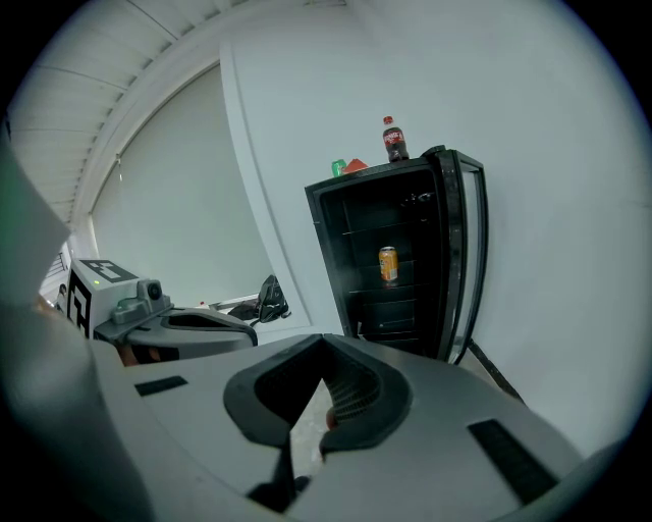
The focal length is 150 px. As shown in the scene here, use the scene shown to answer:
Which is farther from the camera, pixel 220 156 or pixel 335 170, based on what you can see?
pixel 220 156

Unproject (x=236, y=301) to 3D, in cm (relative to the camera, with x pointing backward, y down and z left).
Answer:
(-106.0, 31.8, 68.4)

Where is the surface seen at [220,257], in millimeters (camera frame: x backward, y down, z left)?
(-941, -16, 730)

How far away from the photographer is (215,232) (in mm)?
883

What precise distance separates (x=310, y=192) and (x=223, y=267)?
90.2 cm

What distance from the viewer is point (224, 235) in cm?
87.8

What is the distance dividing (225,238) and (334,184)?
32.71 inches

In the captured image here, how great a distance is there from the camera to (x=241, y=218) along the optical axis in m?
0.828

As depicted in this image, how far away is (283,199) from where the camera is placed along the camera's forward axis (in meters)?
0.766

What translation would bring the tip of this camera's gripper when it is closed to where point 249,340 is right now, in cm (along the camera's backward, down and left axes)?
(-0.6, 1.4, 5.7)

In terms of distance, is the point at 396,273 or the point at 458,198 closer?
the point at 458,198

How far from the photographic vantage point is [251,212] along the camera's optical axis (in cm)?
80.8

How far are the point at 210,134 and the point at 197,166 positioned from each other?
0.233 m

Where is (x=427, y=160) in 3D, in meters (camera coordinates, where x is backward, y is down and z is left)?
(-0.314, -0.255, -0.260)

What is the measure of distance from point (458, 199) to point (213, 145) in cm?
124.5

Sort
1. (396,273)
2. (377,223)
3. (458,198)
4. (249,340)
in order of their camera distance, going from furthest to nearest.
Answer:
(377,223) > (396,273) > (458,198) > (249,340)

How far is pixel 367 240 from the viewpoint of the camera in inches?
27.73

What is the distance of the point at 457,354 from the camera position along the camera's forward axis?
668 millimetres

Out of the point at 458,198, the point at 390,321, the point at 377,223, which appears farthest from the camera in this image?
the point at 390,321

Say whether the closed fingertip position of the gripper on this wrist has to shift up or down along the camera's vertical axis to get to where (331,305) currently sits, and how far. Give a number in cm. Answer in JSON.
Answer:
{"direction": "down", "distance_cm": 23.0}

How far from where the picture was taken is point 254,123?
0.645 metres

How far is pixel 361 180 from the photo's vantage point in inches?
14.89

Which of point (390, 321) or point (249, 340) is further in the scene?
point (390, 321)

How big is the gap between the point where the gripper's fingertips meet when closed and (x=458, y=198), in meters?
0.411

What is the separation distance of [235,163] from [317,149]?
0.482 meters

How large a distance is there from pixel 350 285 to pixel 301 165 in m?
0.623

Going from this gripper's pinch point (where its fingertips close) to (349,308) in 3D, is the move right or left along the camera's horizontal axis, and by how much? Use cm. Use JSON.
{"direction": "right", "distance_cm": 9.4}
